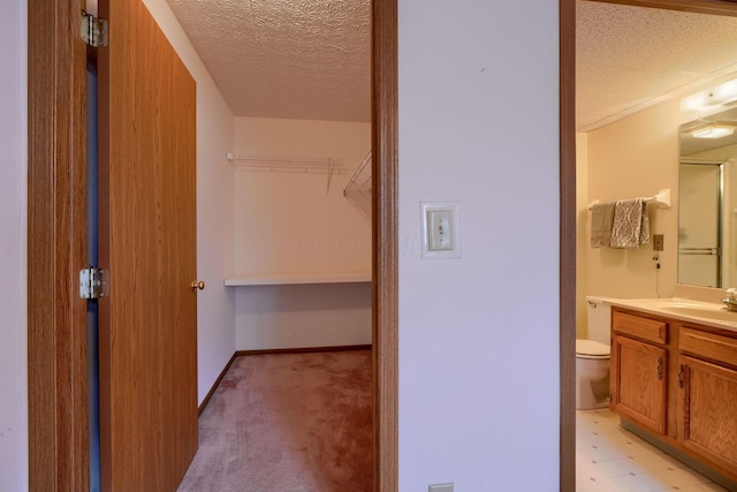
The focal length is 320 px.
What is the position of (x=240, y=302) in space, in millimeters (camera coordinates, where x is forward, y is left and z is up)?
(3354, 1366, -600)

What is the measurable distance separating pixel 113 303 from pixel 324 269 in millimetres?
2521

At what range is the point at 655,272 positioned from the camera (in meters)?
2.41

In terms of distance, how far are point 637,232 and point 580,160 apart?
3.20ft

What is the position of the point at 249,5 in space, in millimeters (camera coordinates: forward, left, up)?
(1674, 633, 1278)

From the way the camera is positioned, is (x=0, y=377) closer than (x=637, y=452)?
Yes

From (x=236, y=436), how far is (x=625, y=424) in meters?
2.61

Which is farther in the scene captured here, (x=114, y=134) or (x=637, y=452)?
(x=637, y=452)

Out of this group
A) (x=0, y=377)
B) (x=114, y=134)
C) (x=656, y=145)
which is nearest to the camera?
(x=0, y=377)

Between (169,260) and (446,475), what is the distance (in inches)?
54.3

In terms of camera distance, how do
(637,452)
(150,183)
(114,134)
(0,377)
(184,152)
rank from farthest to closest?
1. (637,452)
2. (184,152)
3. (150,183)
4. (114,134)
5. (0,377)

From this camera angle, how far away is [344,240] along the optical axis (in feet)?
11.7

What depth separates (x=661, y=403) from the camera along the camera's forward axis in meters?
1.83

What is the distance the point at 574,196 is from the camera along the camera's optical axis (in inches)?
37.7

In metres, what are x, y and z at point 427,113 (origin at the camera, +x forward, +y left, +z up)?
(0.91, -0.17, 0.38)

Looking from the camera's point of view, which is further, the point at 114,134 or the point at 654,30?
the point at 654,30

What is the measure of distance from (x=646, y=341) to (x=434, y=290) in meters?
1.86

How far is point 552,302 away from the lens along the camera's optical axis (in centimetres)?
96

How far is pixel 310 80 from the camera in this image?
98.7 inches

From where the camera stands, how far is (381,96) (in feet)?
2.87

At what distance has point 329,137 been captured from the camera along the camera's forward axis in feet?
11.4

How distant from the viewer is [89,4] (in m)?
1.05

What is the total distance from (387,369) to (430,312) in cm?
20
